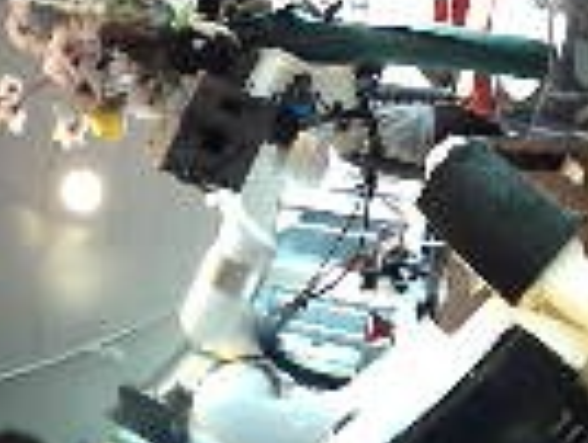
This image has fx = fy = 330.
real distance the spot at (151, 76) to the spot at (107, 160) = 2166 millimetres
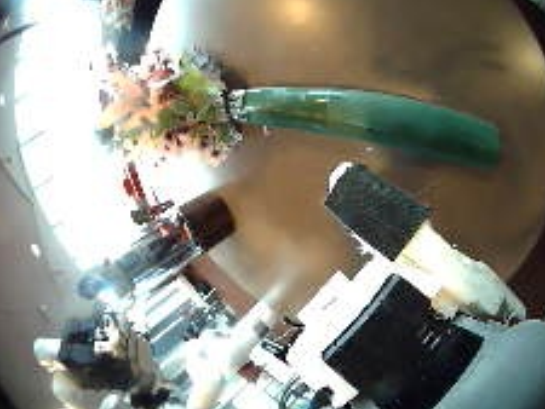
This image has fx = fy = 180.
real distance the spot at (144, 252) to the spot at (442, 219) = 429 millimetres
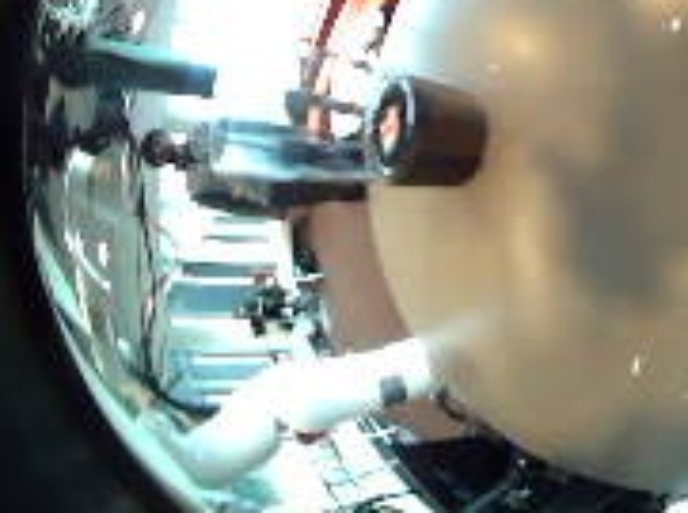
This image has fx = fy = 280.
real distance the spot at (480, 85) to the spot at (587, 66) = 138 millimetres
